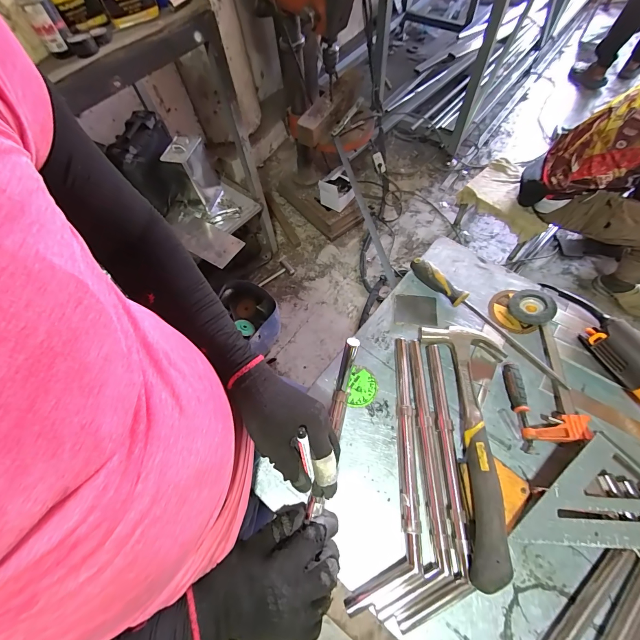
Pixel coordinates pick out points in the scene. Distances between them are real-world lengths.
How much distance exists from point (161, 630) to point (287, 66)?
1.75 metres

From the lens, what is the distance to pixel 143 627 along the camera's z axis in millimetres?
311

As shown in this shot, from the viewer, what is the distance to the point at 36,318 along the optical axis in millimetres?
169

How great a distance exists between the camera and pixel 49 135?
0.22m

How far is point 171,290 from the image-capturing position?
37.6 centimetres

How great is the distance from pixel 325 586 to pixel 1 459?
0.33 metres

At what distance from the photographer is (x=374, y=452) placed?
0.46 m

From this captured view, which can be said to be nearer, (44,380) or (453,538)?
(44,380)

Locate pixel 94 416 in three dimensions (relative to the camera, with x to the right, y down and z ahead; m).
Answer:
(-0.144, 0.061, 0.202)

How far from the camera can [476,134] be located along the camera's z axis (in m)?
2.15

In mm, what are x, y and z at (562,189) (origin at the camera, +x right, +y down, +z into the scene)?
(959, -519, 1257)

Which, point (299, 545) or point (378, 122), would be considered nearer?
point (299, 545)

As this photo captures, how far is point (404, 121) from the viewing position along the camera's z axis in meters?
2.00

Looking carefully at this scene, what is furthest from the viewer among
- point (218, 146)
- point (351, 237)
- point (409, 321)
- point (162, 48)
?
point (218, 146)

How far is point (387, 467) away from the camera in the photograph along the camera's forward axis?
1.468ft

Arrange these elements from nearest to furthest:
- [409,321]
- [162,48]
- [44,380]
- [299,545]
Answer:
[44,380] → [299,545] → [409,321] → [162,48]

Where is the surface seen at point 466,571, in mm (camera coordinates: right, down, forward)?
(170, 291, 368)

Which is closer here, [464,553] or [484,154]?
[464,553]

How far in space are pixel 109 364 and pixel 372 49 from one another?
2.82 metres

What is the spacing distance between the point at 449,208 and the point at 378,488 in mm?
1792

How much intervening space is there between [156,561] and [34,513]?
12.7 cm

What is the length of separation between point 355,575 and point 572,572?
0.856 feet

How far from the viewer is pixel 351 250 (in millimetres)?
1752
